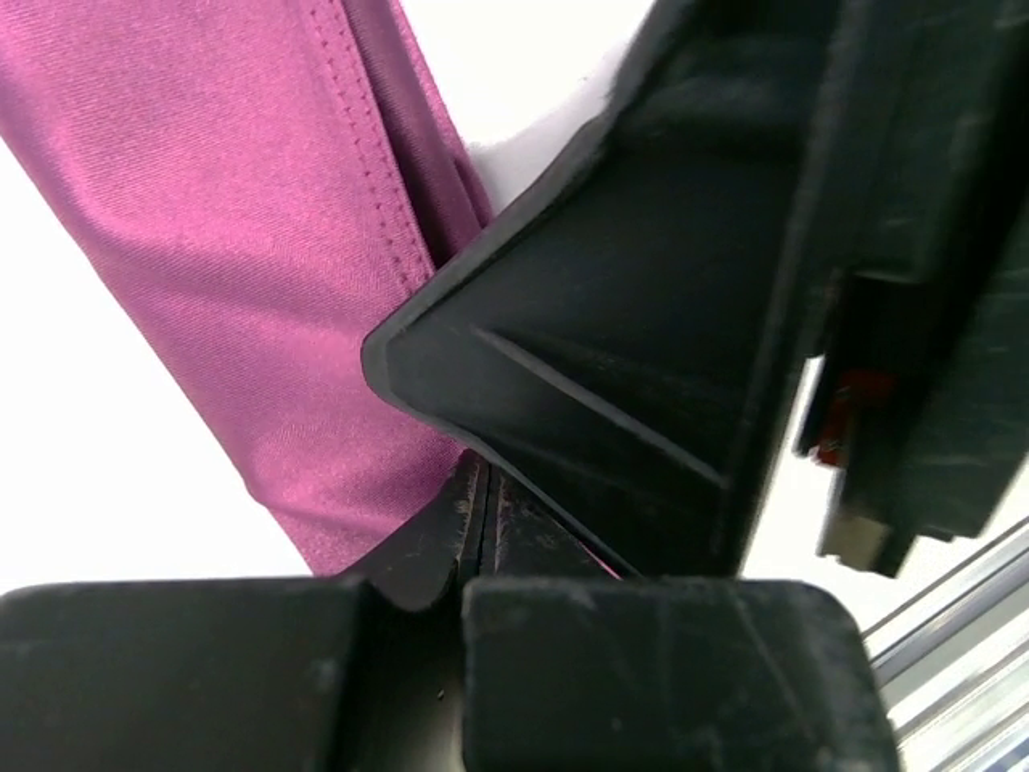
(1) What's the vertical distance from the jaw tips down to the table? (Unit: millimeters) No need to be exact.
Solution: Roughly 24 millimetres
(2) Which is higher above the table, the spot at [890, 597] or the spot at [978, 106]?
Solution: The spot at [978, 106]
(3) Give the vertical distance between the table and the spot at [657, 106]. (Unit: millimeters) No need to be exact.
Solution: Roughly 95 millimetres
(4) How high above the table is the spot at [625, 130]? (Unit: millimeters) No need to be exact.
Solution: Roughly 91 millimetres
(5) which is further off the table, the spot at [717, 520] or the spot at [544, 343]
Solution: The spot at [717, 520]
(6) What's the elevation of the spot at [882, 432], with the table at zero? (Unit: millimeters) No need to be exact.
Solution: Roughly 105 millimetres
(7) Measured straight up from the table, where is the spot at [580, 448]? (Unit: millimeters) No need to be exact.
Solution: Roughly 70 millimetres
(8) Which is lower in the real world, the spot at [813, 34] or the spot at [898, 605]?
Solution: The spot at [898, 605]
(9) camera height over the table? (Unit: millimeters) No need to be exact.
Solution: Roughly 164 millimetres
